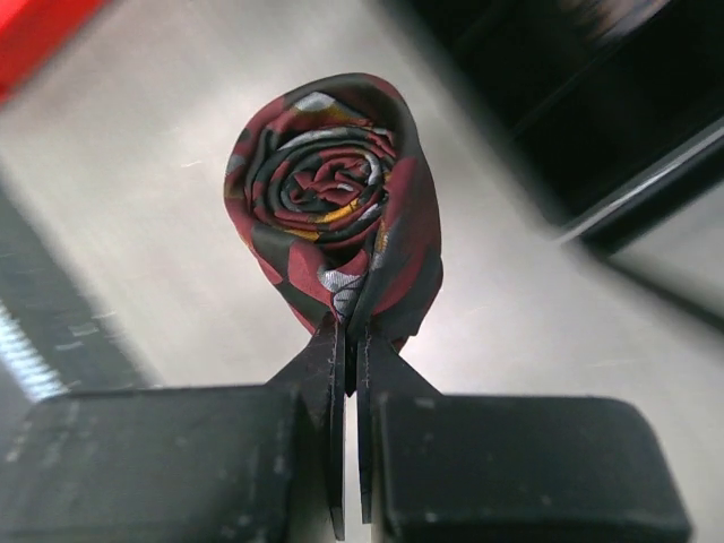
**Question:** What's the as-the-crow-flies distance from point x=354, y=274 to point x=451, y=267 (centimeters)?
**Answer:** 27.8 cm or so.

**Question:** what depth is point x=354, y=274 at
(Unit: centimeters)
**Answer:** Point x=354, y=274 sits about 12.2 cm away.

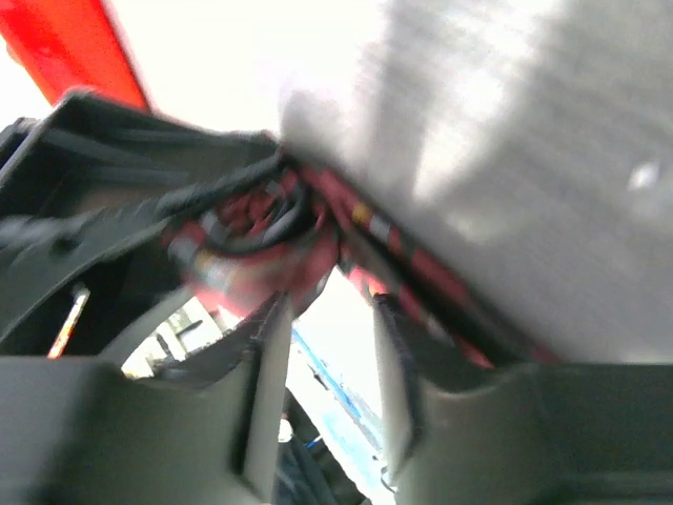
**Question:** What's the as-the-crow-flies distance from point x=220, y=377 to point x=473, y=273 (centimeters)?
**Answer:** 7.4 cm or so.

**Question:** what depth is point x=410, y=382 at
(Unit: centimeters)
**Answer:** Point x=410, y=382 sits about 7.6 cm away.

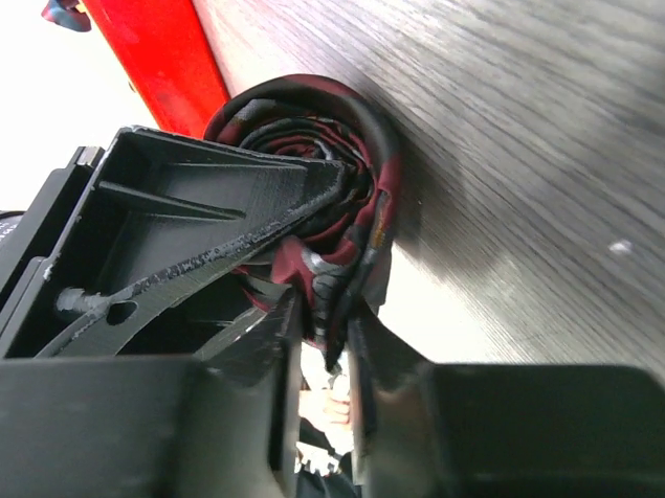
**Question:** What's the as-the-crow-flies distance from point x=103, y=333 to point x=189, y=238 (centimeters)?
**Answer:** 3.8 cm or so.

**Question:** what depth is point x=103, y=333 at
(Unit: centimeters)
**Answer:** Point x=103, y=333 sits about 12.0 cm away.

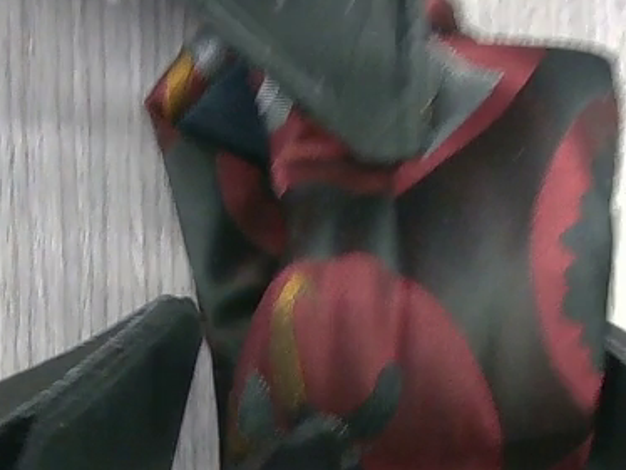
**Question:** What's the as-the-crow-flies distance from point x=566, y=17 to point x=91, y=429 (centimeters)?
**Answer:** 13.9 cm or so.

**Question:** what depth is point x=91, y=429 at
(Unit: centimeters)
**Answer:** Point x=91, y=429 sits about 10.0 cm away.

